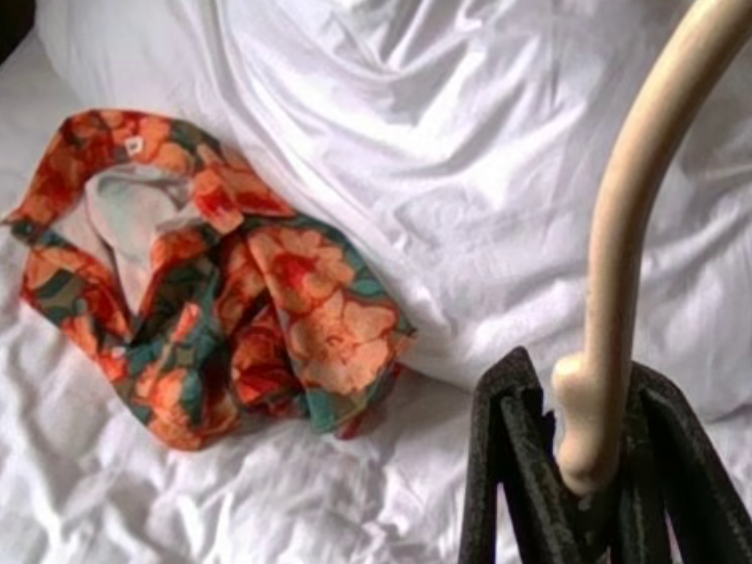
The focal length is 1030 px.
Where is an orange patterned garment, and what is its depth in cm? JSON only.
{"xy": [207, 290], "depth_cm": 86.9}
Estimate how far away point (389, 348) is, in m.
0.870
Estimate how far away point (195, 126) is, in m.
0.975
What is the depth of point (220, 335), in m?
0.856
